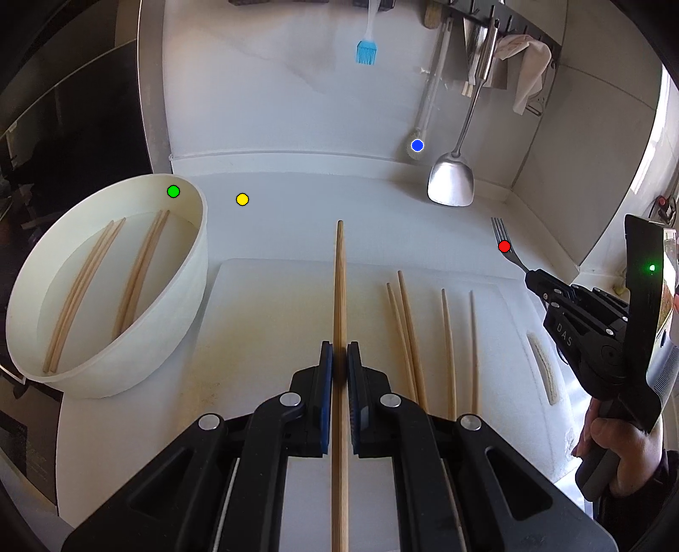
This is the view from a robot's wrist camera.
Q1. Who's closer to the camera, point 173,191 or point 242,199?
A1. point 173,191

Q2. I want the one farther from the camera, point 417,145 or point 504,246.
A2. point 417,145

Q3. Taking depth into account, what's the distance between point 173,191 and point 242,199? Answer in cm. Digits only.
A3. 11.7

